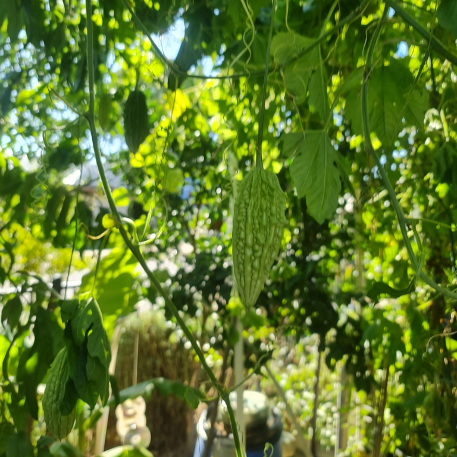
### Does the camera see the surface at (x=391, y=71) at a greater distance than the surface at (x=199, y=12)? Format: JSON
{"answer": false}

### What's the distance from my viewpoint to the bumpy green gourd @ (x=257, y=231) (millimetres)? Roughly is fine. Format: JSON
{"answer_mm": 676}

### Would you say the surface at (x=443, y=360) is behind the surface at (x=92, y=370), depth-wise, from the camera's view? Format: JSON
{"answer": true}

